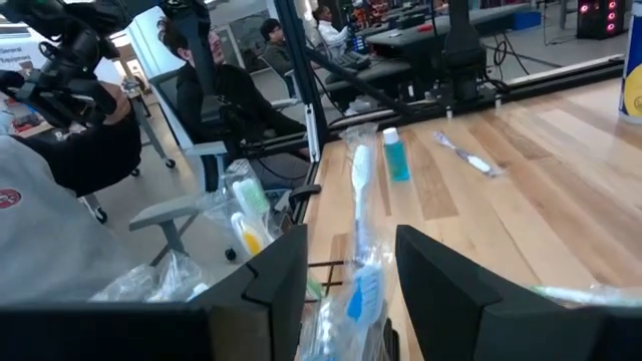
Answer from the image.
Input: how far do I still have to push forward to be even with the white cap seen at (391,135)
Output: 17.0 in
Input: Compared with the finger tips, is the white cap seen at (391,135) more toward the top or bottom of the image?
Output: Top
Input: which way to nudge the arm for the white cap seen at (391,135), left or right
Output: Right
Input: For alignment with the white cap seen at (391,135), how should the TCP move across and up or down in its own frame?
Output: Right by 4.1 in and down by 2.4 in
